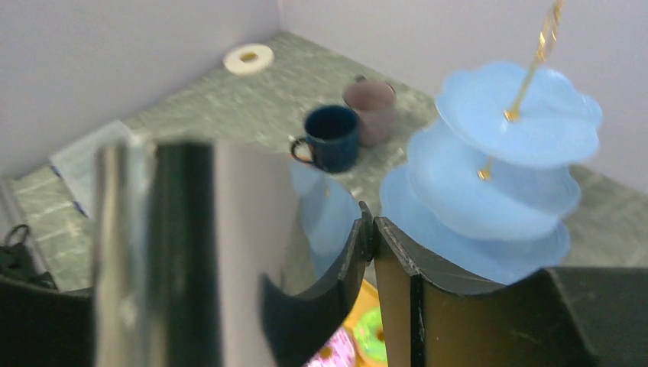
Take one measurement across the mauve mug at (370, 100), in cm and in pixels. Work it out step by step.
Actual size ≈ 12.2 cm
Edges: (361, 76), (387, 140)
Size in pixels = sqrt((387 - 361)^2 + (140 - 76)^2) = 69 px
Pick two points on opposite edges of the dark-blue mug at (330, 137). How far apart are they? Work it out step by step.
Actual size ≈ 9.7 cm
Edges: (304, 127), (359, 148)
Size in pixels = sqrt((359 - 304)^2 + (148 - 127)^2) = 59 px
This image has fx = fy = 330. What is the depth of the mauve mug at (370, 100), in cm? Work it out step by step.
Depth = focal length * actual size / size in pixels = 330 * 12.2 / 69 = 58.3 cm
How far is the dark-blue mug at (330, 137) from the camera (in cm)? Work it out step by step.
Depth = focal length * actual size / size in pixels = 330 * 9.7 / 59 = 54.3 cm
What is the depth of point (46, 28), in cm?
56.4
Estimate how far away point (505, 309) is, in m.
0.042
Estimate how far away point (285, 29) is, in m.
0.912
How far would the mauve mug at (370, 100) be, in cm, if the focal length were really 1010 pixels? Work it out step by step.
Depth = focal length * actual size / size in pixels = 1010 * 12.2 / 69 = 178.6 cm
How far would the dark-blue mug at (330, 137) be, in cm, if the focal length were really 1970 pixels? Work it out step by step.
Depth = focal length * actual size / size in pixels = 1970 * 9.7 / 59 = 323.9 cm
